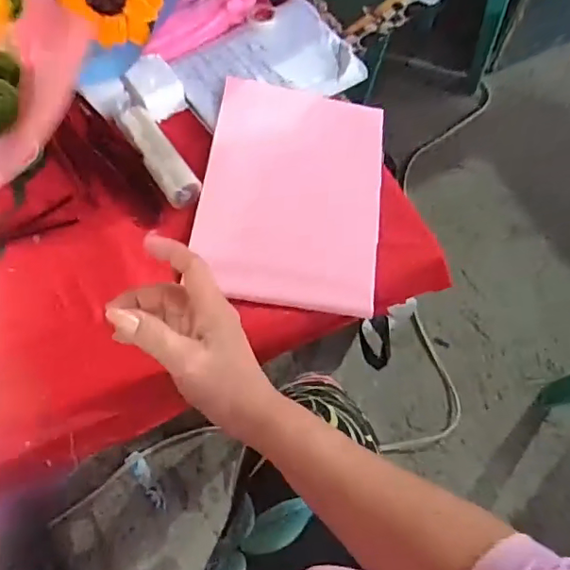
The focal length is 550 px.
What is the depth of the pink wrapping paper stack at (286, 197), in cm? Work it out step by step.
Endpoints: (308, 92), (276, 305)
Real span ≈ 22.0 cm
Span in pixels = √((308 − 276)² + (305 − 92)²) = 215 px
Depth = focal length × real span / span in pixels = 550 × 22.0 / 215 = 56.3 cm
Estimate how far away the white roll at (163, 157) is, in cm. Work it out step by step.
Endpoints: (124, 109), (193, 202)
Real span ≈ 12.2 cm
Span in pixels = √((193 − 124)² + (202 − 109)²) = 116 px
Depth = focal length × real span / span in pixels = 550 × 12.2 / 116 = 57.8 cm
